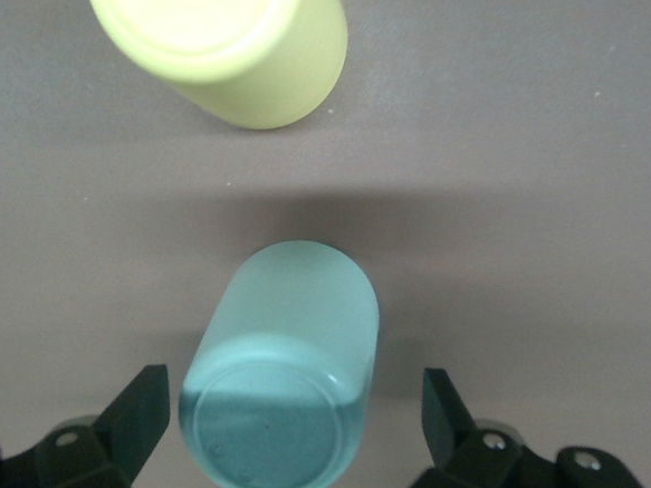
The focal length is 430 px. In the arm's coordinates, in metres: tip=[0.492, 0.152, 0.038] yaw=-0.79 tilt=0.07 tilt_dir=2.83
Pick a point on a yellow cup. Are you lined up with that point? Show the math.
Yellow cup: pixel (242, 30)
Where the gripper would land: (300, 379)
Gap right in the picture ≈ -0.007 m
Gap up in the picture ≈ 0.114 m
Picture right, in the arm's axes = (cos(yaw), sin(yaw)) = (cos(-0.79), sin(-0.79)) = (0.704, -0.710)
Picture up, in the arm's axes = (-sin(yaw), cos(yaw)) = (0.710, 0.704)
Move = gap right × picture right + gap up × picture up = -0.007 × (0.704, -0.710) + 0.114 × (0.710, 0.704) = (0.076, 0.085) m
Target = tip + move = (0.492, 0.152) + (0.076, 0.085) = (0.568, 0.237) m
Length of the move = √(0.076² + 0.085²) = 0.114 m
Lined up (within 0.02 m)? 0.114 ≥ 0.02, so no
